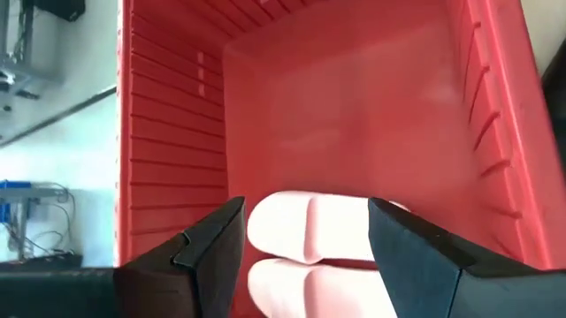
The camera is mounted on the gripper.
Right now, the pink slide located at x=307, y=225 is 11 inches from the gripper tips.
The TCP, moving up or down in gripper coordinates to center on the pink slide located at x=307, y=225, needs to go 6 inches down.
